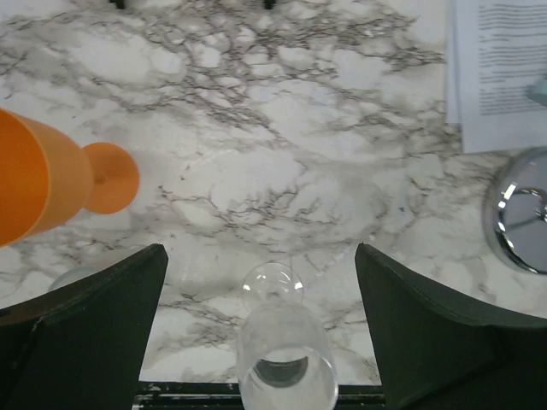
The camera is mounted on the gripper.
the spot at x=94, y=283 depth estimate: 10 centimetres.
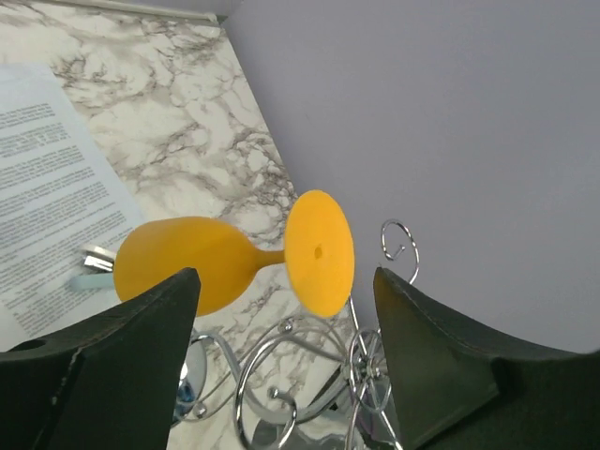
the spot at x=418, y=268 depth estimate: 71 centimetres.
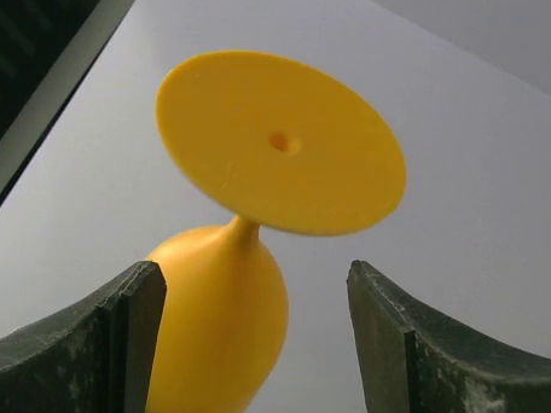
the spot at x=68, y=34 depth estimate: 261 centimetres.
